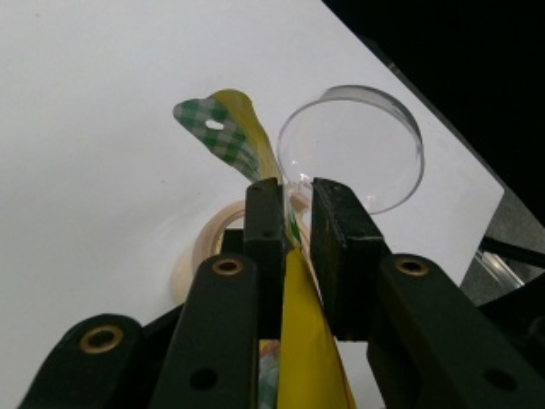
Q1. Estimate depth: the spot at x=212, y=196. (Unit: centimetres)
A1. 32.4 centimetres.

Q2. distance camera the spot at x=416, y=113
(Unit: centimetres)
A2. 47.6 centimetres.

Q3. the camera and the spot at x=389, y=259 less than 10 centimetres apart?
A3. Yes.

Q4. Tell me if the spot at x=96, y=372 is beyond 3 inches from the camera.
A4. No.

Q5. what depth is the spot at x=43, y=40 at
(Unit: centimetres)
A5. 31.0 centimetres.

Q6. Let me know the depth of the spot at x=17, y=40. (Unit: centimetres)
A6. 30.1 centimetres.

